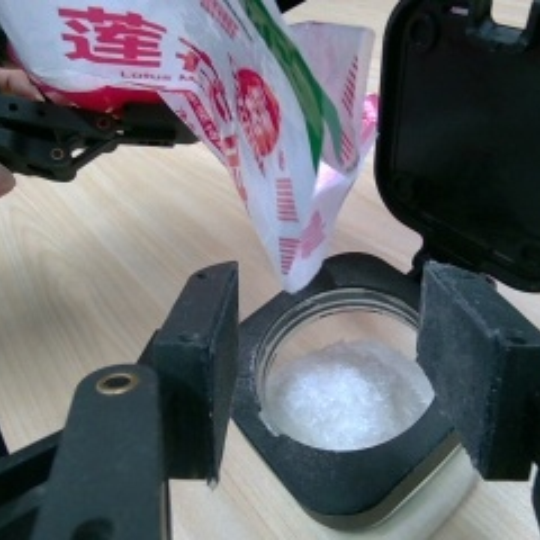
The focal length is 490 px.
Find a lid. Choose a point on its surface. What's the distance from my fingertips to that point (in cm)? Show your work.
Where the fingertips would meet: at (328, 298), depth ≈ 11.2 cm
Lid: at (516, 106), depth ≈ 12.0 cm
Ahead = object depth - fingertip depth = 12.0 - 11.2 = 0.8 cm
Right of the fingertips ≈ 4.7 cm
Down from the fingertips ≈ -4.7 cm
Distance = √(ahead² + right² + down²) = √(0.8² + 4.7² + (-4.7)²) = 6.7 cm
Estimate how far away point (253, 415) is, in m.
0.146
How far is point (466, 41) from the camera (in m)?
0.123
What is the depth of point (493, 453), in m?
0.076
